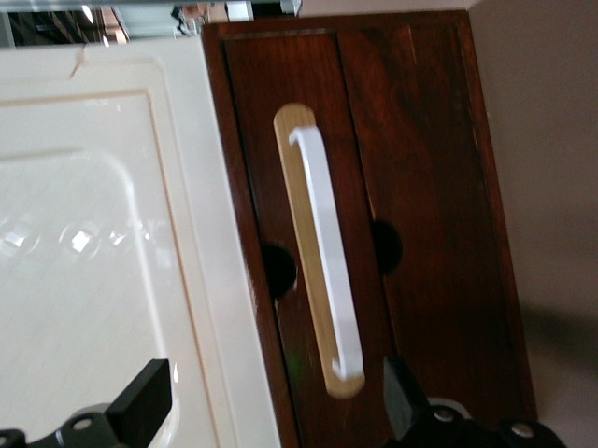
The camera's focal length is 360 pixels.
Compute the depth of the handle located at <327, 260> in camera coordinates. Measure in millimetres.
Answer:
about 219 millimetres
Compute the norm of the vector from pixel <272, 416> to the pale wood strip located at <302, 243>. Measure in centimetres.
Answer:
about 12.1 centimetres
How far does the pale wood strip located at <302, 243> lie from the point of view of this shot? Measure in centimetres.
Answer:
about 24.4 centimetres
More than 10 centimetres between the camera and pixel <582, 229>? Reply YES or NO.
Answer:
YES
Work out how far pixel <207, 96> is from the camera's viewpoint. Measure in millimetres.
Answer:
about 235 millimetres
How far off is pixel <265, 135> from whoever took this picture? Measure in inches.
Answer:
about 9.5 inches
